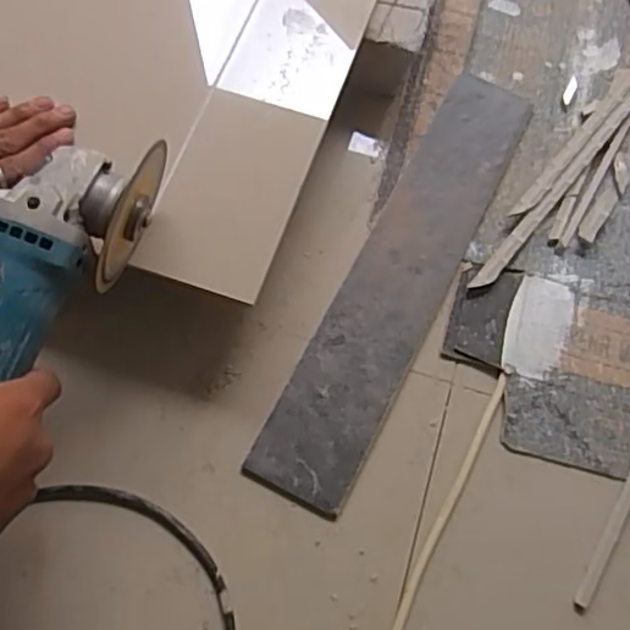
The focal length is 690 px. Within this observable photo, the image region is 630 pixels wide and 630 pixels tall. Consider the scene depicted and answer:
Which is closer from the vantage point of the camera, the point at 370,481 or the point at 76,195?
the point at 76,195

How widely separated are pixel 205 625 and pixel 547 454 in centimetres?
26.9

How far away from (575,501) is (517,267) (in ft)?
0.605

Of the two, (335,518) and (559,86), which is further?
(559,86)

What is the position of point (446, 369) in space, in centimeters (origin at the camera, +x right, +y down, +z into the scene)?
(10.3, 4.2, 54.1)

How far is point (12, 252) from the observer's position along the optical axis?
389 millimetres

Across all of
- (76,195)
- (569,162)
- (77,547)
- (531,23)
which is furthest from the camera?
(531,23)

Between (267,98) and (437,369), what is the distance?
9.78 inches

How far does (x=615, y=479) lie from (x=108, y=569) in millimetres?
368

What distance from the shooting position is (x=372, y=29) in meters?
0.560

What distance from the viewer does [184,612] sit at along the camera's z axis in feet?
1.608

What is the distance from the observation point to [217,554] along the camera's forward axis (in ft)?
1.643

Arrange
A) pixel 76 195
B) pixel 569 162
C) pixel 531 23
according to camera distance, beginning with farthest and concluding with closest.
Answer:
pixel 531 23, pixel 569 162, pixel 76 195

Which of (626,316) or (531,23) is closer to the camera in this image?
(626,316)

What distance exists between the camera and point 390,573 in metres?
0.495

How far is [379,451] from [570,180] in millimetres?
283

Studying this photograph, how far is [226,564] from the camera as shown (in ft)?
1.637

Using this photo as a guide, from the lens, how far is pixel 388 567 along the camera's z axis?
0.496 m

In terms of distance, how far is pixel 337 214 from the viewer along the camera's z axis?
0.583 meters

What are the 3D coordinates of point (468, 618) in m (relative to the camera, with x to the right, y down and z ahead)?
(0.106, 0.208, 0.487)

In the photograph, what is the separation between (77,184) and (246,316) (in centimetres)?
18.3

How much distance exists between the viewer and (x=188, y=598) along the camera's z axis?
49.3 centimetres

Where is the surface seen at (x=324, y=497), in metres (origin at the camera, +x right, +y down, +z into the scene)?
(0.007, 0.129, 0.505)
